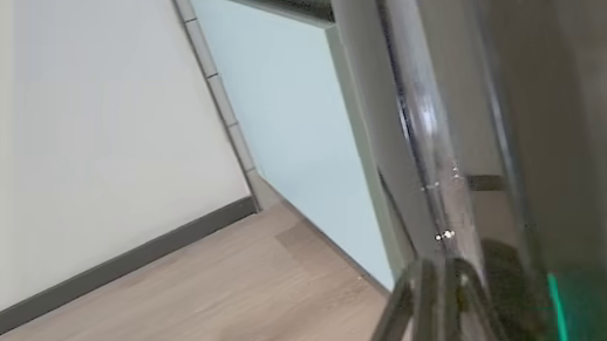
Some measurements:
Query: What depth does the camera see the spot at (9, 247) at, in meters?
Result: 1.148 meters
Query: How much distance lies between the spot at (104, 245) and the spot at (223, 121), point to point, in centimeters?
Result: 32.8 centimeters
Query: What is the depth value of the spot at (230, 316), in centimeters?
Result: 100.9 centimeters
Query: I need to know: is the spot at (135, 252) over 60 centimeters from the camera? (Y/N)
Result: Y
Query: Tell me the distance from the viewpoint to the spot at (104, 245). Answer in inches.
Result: 47.7 inches
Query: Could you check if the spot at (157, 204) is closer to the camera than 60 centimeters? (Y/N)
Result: N
